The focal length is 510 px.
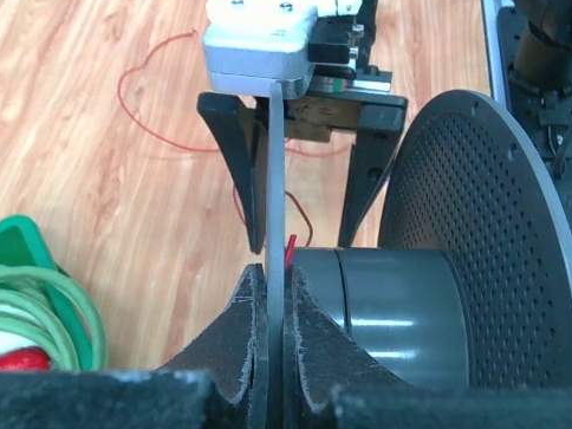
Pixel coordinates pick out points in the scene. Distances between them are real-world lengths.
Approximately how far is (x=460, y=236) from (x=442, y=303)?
23mm

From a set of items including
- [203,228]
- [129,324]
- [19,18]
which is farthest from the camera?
[19,18]

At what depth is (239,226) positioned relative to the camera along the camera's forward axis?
1.517 feet

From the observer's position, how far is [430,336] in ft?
0.52

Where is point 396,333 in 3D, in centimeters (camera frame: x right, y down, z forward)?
(3.5, 3.7, 16.0)

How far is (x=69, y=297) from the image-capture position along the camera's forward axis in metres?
0.36

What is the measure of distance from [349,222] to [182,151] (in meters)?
0.26

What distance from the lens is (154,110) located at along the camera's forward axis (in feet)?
1.78

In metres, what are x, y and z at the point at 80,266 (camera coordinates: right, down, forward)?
(-0.185, 0.047, 0.458)

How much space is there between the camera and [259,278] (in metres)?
0.13

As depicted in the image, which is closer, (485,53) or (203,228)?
(203,228)

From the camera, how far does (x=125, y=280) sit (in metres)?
0.45

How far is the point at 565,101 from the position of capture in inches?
18.75

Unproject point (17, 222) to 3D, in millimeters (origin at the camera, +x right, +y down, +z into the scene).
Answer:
(-220, 7, 413)

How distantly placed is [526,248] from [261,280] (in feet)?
0.23

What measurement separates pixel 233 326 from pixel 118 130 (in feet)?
1.58

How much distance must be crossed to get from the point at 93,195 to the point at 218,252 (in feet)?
0.47

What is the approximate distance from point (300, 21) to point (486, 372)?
138 mm

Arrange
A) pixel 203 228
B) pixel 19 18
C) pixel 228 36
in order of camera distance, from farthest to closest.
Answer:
pixel 19 18 > pixel 203 228 > pixel 228 36

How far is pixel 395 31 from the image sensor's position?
56.6cm

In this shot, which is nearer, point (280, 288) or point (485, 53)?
point (280, 288)

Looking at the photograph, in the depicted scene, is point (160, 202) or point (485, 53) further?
point (485, 53)

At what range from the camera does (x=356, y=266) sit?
177 mm
